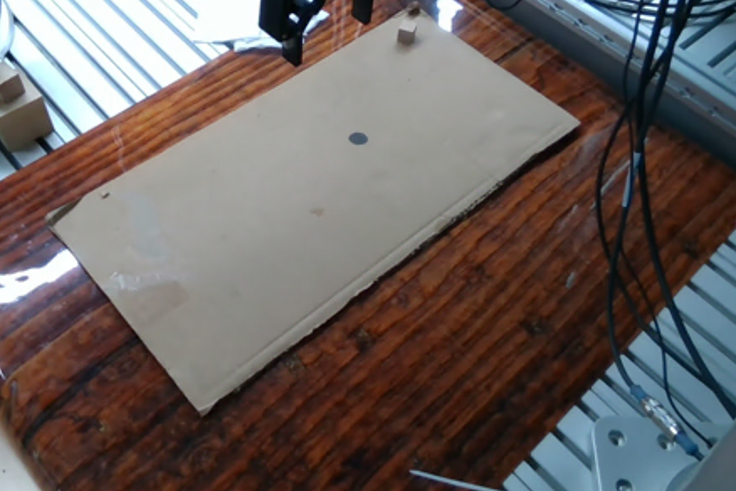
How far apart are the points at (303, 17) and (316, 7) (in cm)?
1.5
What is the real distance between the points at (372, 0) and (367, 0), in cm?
0.5
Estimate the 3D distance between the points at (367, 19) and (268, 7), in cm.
13.2
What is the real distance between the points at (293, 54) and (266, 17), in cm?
5.0
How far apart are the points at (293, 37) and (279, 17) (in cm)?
4.2
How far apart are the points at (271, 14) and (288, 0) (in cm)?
3.3
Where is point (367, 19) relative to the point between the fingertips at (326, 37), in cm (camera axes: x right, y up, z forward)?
3.9, 2.0, 1.0
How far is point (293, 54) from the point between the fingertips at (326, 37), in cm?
5.1
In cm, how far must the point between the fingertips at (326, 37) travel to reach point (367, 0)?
5.2
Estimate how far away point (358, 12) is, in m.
0.760
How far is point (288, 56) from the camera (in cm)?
70.9
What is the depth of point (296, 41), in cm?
69.8
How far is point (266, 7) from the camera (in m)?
0.668
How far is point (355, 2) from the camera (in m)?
0.756
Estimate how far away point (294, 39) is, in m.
0.699
